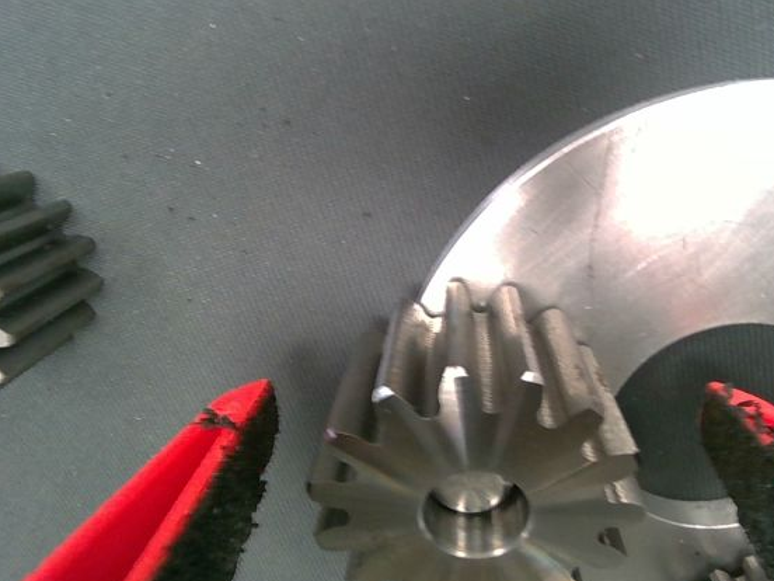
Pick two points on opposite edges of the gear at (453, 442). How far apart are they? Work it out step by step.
True size ≈ 4.3 cm
Endpoints: (326, 442), (633, 442)
Size in the image = 633 − 326 = 307 px
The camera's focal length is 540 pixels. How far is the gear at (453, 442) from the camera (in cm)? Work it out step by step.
Depth = focal length × true size / size in the image = 540 × 4.3 / 307 = 7.6 cm
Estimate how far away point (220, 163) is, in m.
0.098
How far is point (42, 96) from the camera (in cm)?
9.4
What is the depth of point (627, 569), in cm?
12.3
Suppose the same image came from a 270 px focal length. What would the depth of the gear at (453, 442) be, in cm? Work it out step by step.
Depth = focal length × true size / size in the image = 270 × 4.3 / 307 = 3.8 cm
